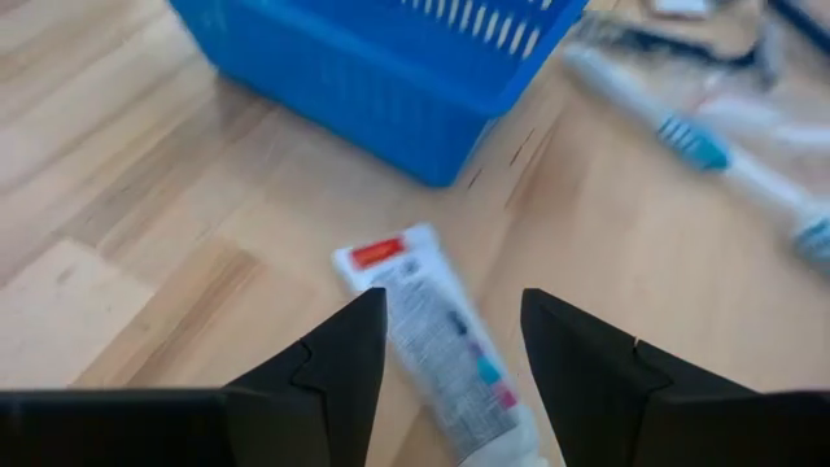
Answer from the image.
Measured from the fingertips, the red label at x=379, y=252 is 4.5 centimeters away.
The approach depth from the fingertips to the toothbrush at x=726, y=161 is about 8.3 centimeters.
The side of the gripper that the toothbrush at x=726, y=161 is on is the right.
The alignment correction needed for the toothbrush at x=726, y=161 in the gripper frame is 12.3 centimeters right and 2.5 centimeters up.
